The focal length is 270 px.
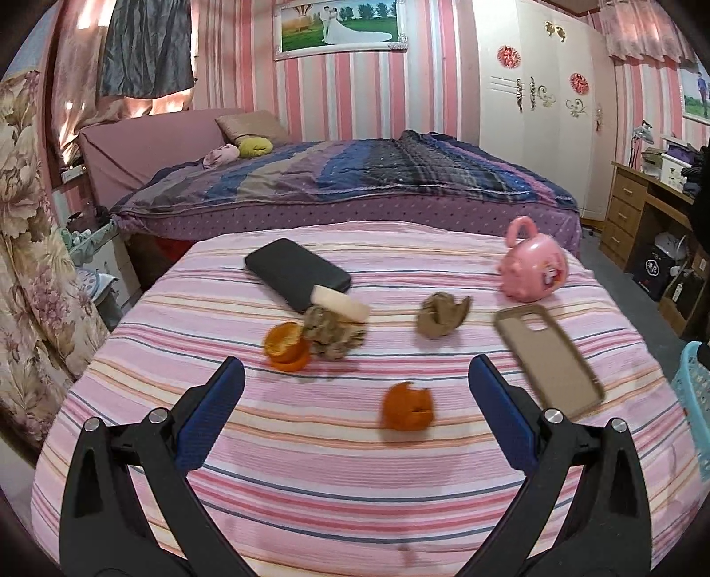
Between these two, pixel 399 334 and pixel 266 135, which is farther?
pixel 266 135

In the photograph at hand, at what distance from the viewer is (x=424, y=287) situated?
32.5 cm

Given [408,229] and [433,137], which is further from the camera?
[433,137]

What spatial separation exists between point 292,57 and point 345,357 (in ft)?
9.941

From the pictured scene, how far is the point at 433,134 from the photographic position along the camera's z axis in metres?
2.301

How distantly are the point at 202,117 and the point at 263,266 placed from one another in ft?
7.403

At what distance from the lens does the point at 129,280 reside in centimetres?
107.3

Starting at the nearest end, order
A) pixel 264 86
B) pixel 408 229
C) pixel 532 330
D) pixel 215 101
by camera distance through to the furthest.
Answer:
1. pixel 532 330
2. pixel 408 229
3. pixel 215 101
4. pixel 264 86

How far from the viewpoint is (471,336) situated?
0.255m

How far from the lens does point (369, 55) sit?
6.553ft

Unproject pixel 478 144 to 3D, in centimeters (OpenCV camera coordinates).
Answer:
(100.7, -111.7, 186.8)

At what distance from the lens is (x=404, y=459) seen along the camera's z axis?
15.9 cm

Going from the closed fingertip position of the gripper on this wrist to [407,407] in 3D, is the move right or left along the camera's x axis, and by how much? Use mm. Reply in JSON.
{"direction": "right", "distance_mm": 37}

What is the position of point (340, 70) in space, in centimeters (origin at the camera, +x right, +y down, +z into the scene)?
(-14.4, -209.1, 211.3)

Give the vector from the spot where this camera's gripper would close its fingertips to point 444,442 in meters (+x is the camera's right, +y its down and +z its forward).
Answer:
(0.065, 0.081, 0.035)

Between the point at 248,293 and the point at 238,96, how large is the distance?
3.062m

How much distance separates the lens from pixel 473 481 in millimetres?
136

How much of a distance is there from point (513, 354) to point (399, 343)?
11.5 centimetres

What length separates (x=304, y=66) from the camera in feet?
6.911

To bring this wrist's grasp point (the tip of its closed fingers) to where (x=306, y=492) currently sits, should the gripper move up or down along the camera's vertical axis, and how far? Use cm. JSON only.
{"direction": "down", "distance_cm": 10.2}

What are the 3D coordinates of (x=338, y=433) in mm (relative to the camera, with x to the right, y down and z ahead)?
(-12, 111, 180)

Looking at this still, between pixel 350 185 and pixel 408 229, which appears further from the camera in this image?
pixel 350 185

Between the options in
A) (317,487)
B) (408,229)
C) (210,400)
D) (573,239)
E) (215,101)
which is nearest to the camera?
(210,400)

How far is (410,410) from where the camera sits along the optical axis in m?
0.170

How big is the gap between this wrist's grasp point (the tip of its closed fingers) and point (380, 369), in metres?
0.111

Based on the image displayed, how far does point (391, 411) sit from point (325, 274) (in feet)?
0.651

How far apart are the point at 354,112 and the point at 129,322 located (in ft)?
8.943
